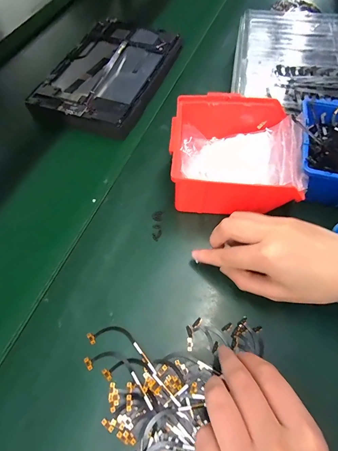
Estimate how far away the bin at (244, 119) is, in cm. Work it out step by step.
Endpoints: (174, 192), (304, 192)
Physical size ≈ 14.6 cm
Size in pixels = 304 - 174 = 130 px
Focal length ≈ 270 px
Depth = focal length × physical size / size in pixels = 270 × 14.6 / 130 = 30.3 cm
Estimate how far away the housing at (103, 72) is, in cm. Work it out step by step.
Endpoints: (26, 106), (181, 39)
Physical size ≈ 26.4 cm
Size in pixels = √((181 - 26)² + (106 - 39)²) = 169 px
Depth = focal length × physical size / size in pixels = 270 × 26.4 / 169 = 42.2 cm
